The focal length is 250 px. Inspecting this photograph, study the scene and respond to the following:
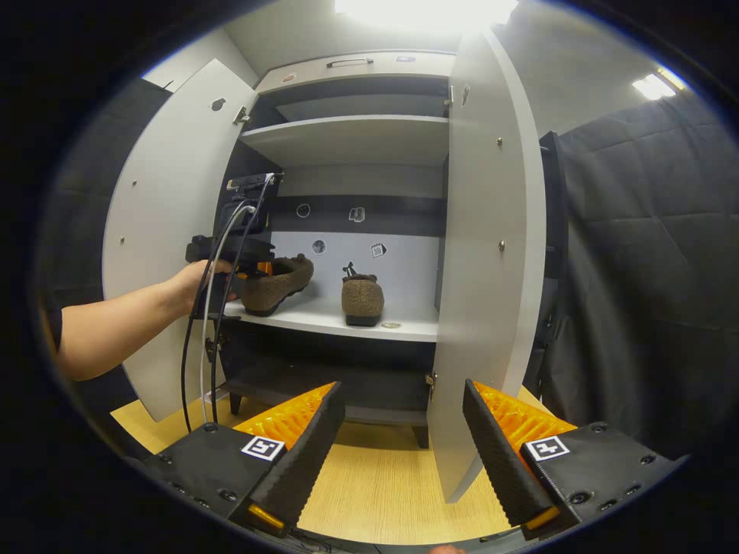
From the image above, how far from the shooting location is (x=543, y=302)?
0.925 m

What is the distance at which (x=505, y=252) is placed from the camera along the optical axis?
0.153 meters

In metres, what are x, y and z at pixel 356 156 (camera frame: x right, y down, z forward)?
(-0.047, -0.386, 0.620)

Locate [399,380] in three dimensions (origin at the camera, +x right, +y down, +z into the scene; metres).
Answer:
(0.066, 0.281, 0.535)

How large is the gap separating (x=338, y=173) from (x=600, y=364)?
1187 mm

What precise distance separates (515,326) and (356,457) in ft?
1.519

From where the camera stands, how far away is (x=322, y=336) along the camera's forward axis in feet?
2.205

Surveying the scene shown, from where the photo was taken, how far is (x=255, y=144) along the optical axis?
1.614 feet

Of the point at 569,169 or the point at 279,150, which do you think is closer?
the point at 279,150

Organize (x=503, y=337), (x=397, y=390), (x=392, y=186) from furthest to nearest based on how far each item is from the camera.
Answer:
(x=392, y=186)
(x=397, y=390)
(x=503, y=337)

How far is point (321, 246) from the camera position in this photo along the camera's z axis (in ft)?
2.316

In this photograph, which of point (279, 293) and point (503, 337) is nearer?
point (503, 337)

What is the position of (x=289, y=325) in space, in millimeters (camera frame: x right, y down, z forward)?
(-144, 95, 415)

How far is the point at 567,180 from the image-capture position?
0.786m

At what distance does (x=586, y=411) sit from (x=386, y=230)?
42.36 inches

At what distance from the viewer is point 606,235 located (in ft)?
1.927

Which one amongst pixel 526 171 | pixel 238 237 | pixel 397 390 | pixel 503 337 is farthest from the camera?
pixel 397 390

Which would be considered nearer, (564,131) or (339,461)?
(339,461)

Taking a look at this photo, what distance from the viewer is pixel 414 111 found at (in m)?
0.545

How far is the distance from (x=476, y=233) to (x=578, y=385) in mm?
973

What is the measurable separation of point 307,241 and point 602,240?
1071 millimetres

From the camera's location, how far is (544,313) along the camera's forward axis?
2.997 ft

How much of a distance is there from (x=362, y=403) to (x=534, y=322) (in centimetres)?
41.9
